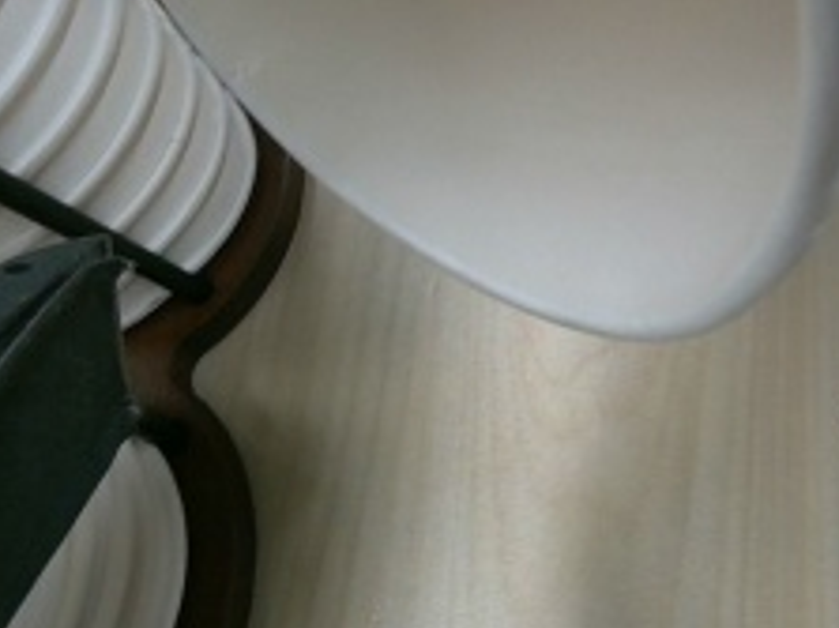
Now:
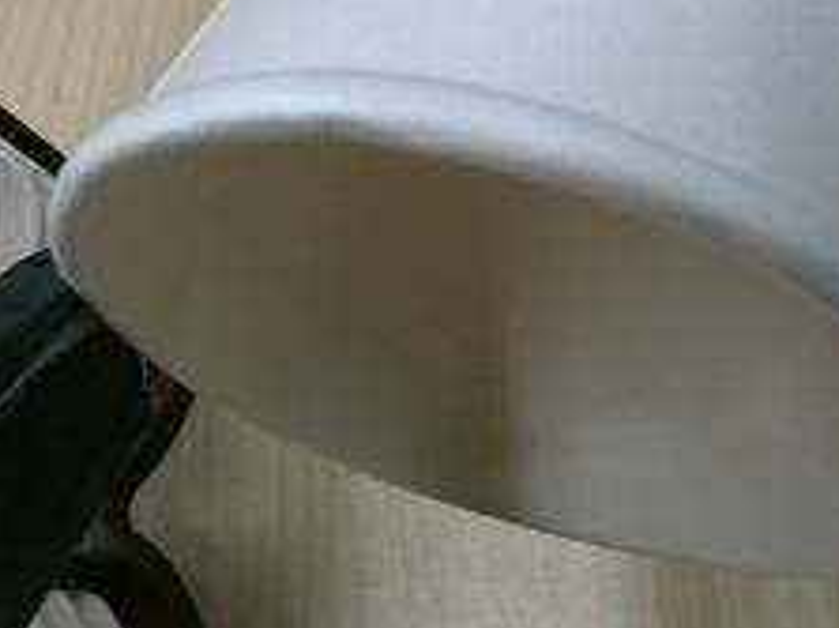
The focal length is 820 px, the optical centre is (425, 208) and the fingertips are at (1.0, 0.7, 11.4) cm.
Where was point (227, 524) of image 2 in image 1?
[291, 404]
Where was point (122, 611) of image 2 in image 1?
[178, 468]
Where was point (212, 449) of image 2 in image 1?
[288, 326]
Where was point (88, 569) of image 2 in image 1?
[149, 418]
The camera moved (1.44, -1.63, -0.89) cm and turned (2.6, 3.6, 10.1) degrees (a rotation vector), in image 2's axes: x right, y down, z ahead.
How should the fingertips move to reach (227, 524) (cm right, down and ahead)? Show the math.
In image 1: (291, 404)
Lens distortion: small
With the camera's turn undone = (291, 404) rotated by (-2.6, -3.6, -10.1) degrees = (277, 472)
Parallax in y = 472 - 524 = -52 px
Pixels from centre = 472 - 208 = 264 px
Depth = (focal length · move down - pixels from centre · move ahead) / parallax = (820 · (-1.63) - 264 · (-0.89)) / (-52) = (-1336.6 - (-234.96)) / (-52) = -1101.64 / (-52) = 21.2 cm
Right of the camera = (x - centre x) · depth / focal length = (227 - 425) · 21.2 / 820 = -5.1 cm
Down from the camera = (y - centre y) · depth / focal length = (524 - 208) · 21.2 / 820 = 8.2 cm
Offset = (right, down, depth) - fingertips = (-5.1, 8.2, 21.2) - (1.0, 0.7, 11.4) = (-6.1, 7.5, 9.8) cm
If I closed now, would that point be between the fingertips? no
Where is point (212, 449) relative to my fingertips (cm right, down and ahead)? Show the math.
In image 1: (288, 326)
Lens distortion: small
With the camera's turn undone = (288, 326) rotated by (-2.6, -3.6, -10.1) degrees = (260, 393)
Parallax in y = 393 - 449 = -56 px
Pixels from centre = 393 - 208 = 185 px
Depth = (focal length · move down - pixels from centre · move ahead) / parallax = (820 · (-1.63) - 185 · (-0.89)) / (-56) = (-1336.6 - (-164.65)) / (-56) = -1171.95 / (-56) = 20.9 cm
Right of the camera = (x - centre x) · depth / focal length = (212 - 425) · 20.9 / 820 = -5.4 cm
Down from the camera = (y - centre y) · depth / focal length = (449 - 208) · 20.9 / 820 = 6.1 cm
Offset = (right, down, depth) - fingertips = (-5.4, 6.1, 20.9) - (1.0, 0.7, 11.4) = (-6.4, 5.4, 9.5) cm
If I closed now, would that point be between the fingertips? no
